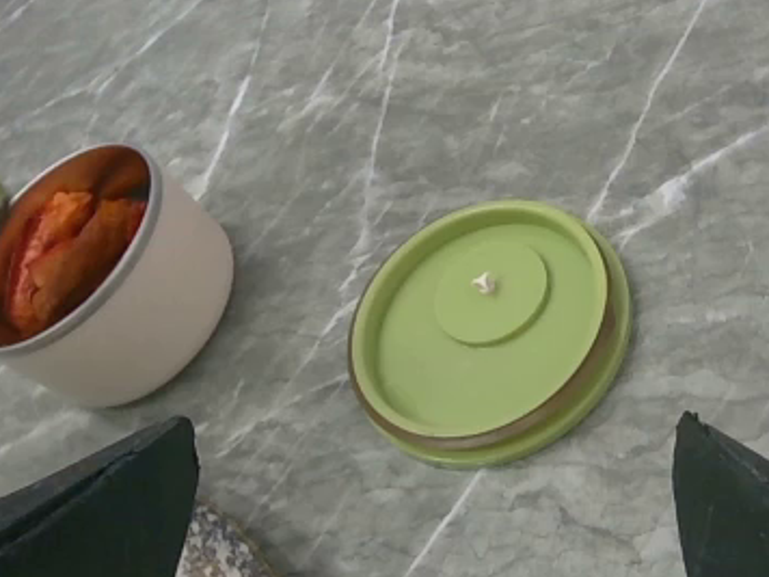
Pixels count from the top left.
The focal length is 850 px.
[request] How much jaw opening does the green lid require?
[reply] 10.8 centimetres
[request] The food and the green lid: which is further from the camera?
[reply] the food
